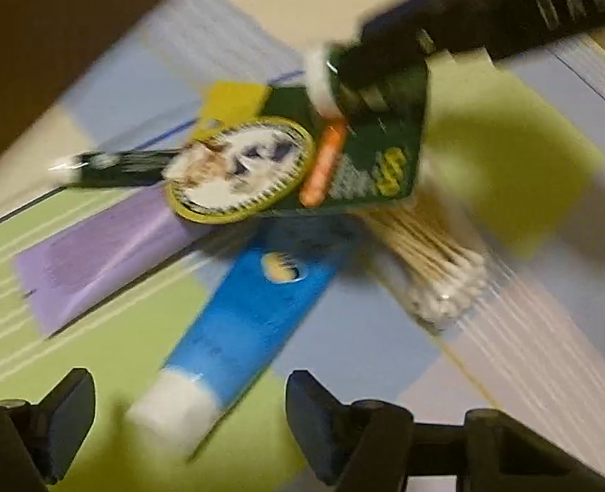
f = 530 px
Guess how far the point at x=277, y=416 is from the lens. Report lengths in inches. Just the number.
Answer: 7.6
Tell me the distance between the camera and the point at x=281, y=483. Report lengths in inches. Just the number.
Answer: 7.1
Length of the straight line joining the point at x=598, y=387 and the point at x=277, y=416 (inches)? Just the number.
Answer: 6.5
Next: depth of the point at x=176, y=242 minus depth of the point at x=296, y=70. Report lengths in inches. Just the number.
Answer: -3.6
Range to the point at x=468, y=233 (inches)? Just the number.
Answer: 9.6
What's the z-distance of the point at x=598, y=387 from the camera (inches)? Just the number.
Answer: 9.1
